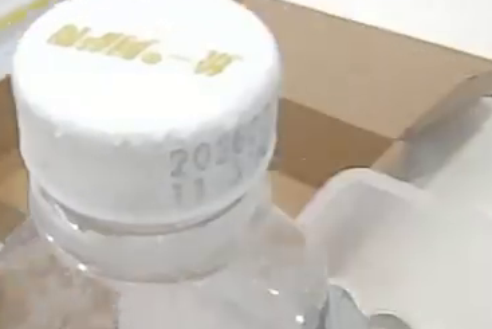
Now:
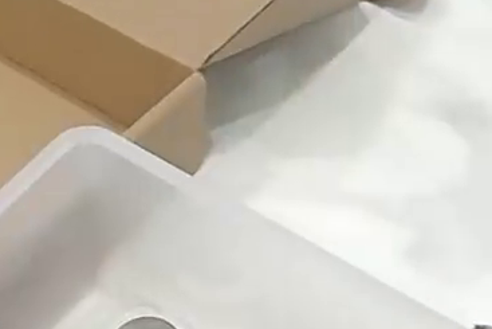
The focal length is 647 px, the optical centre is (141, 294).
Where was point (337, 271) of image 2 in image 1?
out of view
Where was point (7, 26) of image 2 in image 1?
hidden
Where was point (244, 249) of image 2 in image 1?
[477, 249]
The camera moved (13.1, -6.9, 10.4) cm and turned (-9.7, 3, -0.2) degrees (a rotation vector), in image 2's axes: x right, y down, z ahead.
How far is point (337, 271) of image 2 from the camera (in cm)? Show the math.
In image 1: out of view, so can't triangulate
Estimated depth ~ 23.1 cm
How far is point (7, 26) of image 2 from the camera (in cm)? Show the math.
In image 1: hidden, so can't triangulate
Estimated depth ~ 41.8 cm
